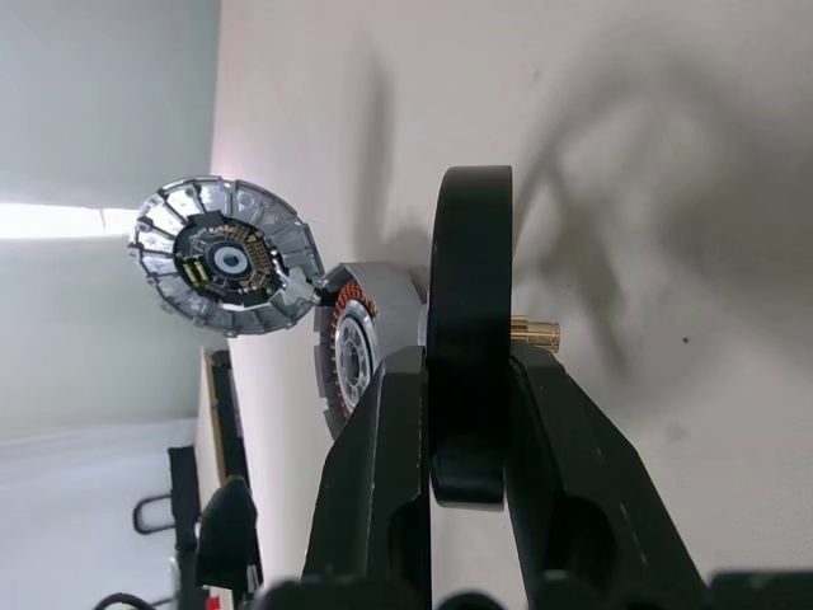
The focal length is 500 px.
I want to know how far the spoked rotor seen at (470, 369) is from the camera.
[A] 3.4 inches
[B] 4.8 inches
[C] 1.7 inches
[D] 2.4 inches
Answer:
[A] 3.4 inches
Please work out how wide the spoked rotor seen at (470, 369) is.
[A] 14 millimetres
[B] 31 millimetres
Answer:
[A] 14 millimetres
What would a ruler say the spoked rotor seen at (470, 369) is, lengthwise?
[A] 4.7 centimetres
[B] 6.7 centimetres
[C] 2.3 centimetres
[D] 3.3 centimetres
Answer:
[B] 6.7 centimetres
